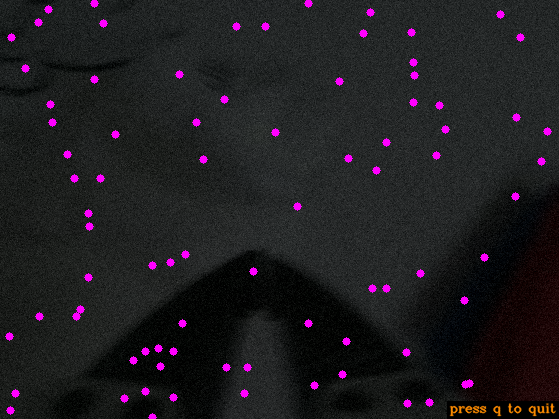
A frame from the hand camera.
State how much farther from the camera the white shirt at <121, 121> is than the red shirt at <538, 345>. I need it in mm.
roughly 31 mm
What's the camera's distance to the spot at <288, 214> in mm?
roughly 230 mm
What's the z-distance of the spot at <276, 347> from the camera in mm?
roughly 219 mm
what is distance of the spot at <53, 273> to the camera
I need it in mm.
roughly 206 mm
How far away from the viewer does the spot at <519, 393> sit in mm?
roughly 179 mm
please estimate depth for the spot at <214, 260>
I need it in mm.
roughly 221 mm
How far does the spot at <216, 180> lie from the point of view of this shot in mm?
roughly 226 mm
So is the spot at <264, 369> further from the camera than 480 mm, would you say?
no
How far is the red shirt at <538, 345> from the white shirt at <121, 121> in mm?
roughly 230 mm
